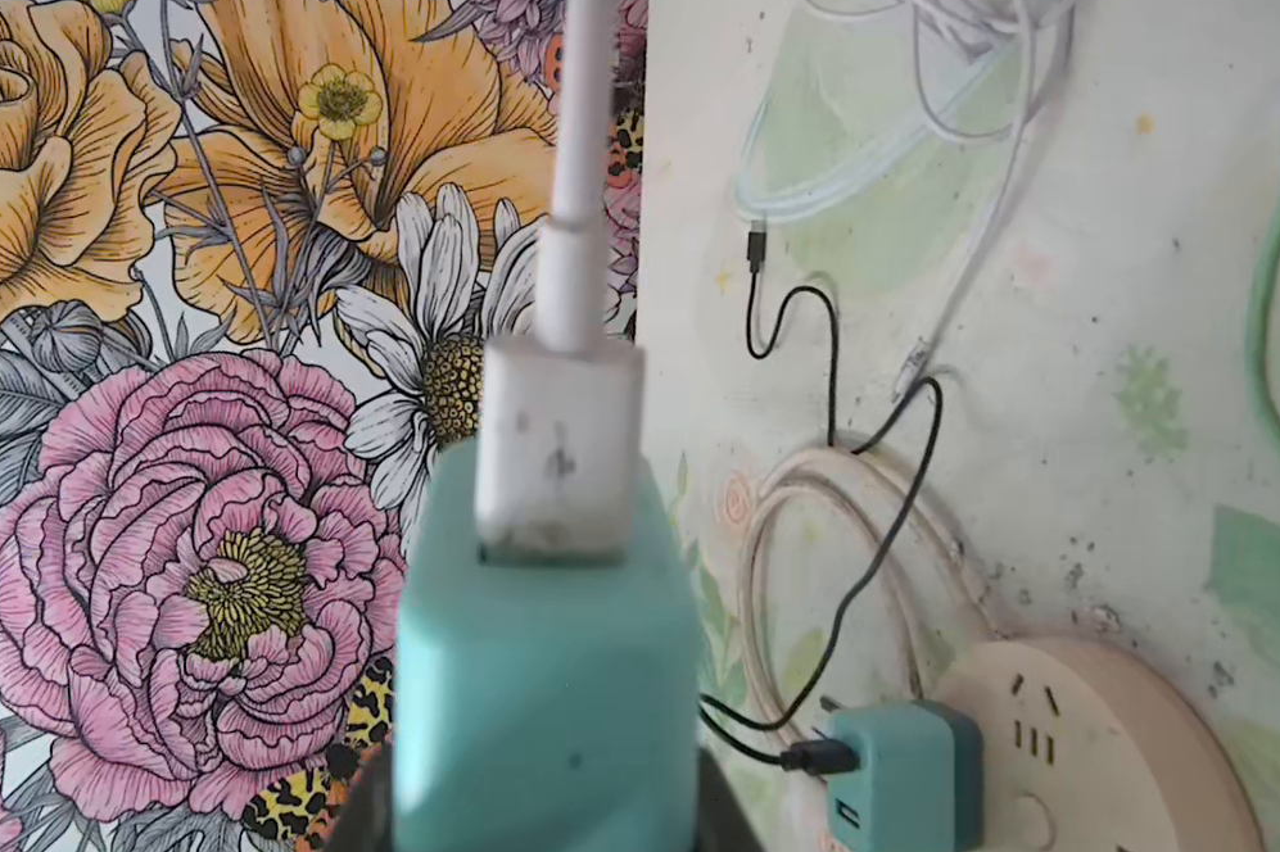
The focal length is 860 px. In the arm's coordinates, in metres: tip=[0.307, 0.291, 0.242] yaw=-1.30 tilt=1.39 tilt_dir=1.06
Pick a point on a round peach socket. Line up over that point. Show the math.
Round peach socket: pixel (1107, 821)
Going straight down, the gripper lands: right of the image
Gap right in the image ≈ -0.124 m
Gap up in the image ≈ -0.041 m
Image right, in the arm's axes = (cos(yaw), sin(yaw)) = (cos(-1.30), sin(-1.30)) = (0.267, -0.964)
Image up, in the arm's axes = (-sin(yaw), cos(yaw)) = (0.964, 0.267)
Move = gap right × image right + gap up × image up = -0.124 × (0.267, -0.964) + (-0.041) × (0.964, 0.267) = (-0.073, 0.109) m
New position = tip + move = (0.307, 0.291) + (-0.073, 0.109) = (0.234, 0.400) m
Distance to move = √((-0.073)² + 0.109²) = 0.131 m
Already lined up (within 0.02 m)? 0.131 ≥ 0.02, so no
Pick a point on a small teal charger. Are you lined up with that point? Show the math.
Small teal charger: pixel (903, 780)
Going straight down, the gripper lands: right of the image
Gap right in the image ≈ -0.170 m
Gap up in the image ≈ -0.037 m
Image right, in the arm's axes = (cos(yaw), sin(yaw)) = (cos(-1.30), sin(-1.30)) = (0.267, -0.964)
Image up, in the arm's axes = (-sin(yaw), cos(yaw)) = (0.964, 0.267)
Move = gap right × image right + gap up × image up = -0.170 × (0.267, -0.964) + (-0.037) × (0.964, 0.267) = (-0.081, 0.154) m
New position = tip + move = (0.307, 0.291) + (-0.081, 0.154) = (0.226, 0.445) m
Distance to move = √((-0.081)² + 0.154²) = 0.174 m
Lined up (within 0.02 m)? 0.174 ≥ 0.02, so no
